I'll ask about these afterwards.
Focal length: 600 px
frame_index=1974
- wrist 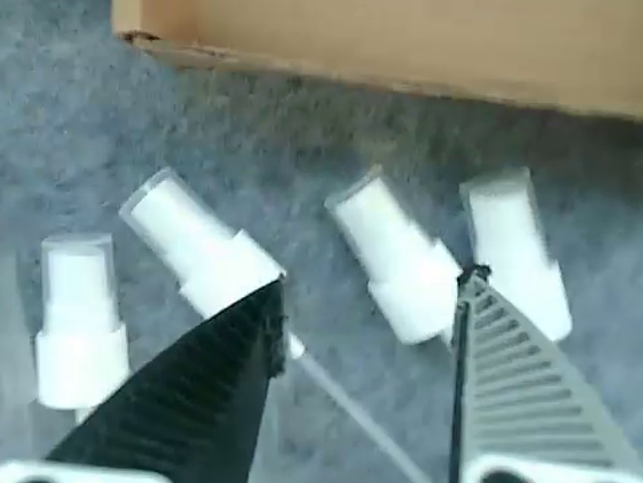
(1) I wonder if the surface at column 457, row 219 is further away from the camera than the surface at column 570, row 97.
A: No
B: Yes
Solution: B
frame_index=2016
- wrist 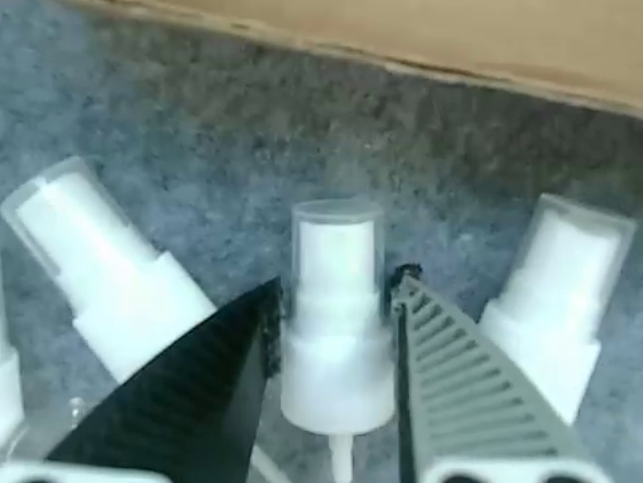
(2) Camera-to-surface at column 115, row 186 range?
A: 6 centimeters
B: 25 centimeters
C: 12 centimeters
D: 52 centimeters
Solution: C
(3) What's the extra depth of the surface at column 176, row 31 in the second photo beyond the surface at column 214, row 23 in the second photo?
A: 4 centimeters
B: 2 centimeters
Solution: A
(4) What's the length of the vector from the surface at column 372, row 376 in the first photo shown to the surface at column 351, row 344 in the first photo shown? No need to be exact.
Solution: 1 centimeter
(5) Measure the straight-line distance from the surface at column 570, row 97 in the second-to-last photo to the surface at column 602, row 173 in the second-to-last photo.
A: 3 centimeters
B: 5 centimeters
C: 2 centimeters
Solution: B
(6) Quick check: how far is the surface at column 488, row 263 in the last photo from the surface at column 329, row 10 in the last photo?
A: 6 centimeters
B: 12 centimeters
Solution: A
